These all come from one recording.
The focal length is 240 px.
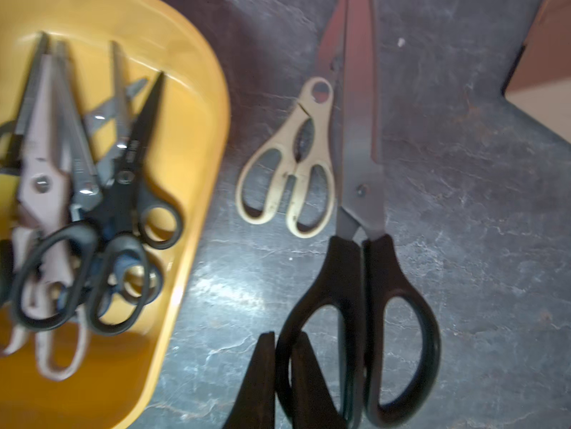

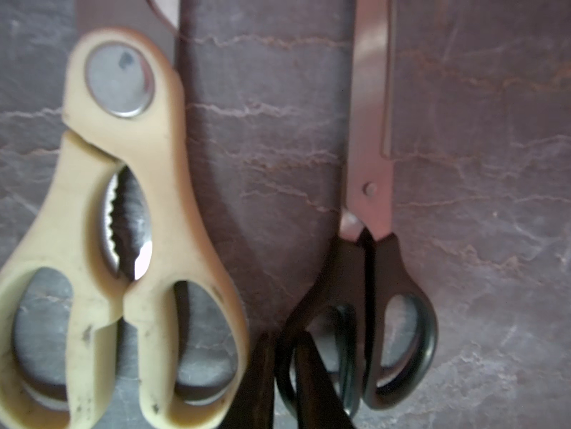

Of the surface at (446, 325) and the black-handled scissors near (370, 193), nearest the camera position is the black-handled scissors near (370, 193).
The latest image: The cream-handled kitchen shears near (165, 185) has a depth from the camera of 6.6 cm.
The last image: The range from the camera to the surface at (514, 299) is 11.2 cm.
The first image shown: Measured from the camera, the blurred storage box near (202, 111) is 18.2 cm away.
